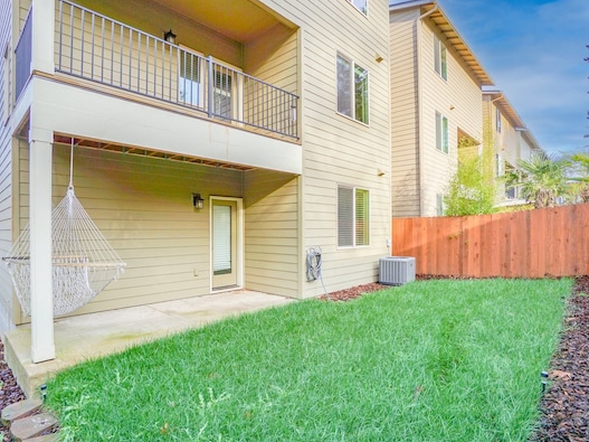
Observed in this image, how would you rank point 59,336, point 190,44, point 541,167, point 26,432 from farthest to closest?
1. point 541,167
2. point 190,44
3. point 59,336
4. point 26,432

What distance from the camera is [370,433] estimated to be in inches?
87.3

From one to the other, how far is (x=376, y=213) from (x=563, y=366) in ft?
18.6

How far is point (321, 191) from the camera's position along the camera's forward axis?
23.1 ft

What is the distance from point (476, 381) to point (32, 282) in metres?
3.98

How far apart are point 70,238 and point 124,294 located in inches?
47.4

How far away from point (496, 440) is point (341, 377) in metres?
1.15

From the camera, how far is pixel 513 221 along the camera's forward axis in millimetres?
8333

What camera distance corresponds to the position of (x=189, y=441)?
219 centimetres

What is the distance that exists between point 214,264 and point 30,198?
3.88m

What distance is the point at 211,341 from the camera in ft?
13.1

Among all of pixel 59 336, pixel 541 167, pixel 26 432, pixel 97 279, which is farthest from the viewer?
pixel 541 167

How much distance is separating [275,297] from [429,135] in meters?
7.42

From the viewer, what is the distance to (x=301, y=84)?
658cm

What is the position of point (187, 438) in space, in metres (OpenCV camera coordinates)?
(-0.66, 1.33, 2.23)

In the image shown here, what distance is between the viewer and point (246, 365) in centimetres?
332

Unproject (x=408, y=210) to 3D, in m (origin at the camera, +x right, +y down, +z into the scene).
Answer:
(3.41, -0.31, 10.96)

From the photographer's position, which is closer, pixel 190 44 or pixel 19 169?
pixel 19 169

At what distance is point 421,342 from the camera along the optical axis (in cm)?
378

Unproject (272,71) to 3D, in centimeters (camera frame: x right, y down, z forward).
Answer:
(-45, -296, 709)

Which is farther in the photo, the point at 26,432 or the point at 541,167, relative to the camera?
the point at 541,167

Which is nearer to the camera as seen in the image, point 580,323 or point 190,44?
point 580,323

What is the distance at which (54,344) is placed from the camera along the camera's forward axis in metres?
3.80
